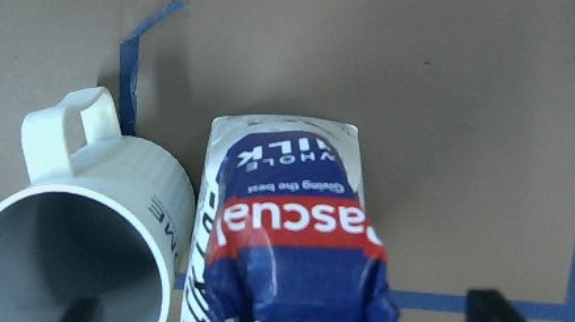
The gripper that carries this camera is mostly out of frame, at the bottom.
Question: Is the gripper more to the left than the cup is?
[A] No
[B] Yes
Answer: [A]

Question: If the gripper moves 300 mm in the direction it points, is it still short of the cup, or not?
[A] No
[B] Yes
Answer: [A]

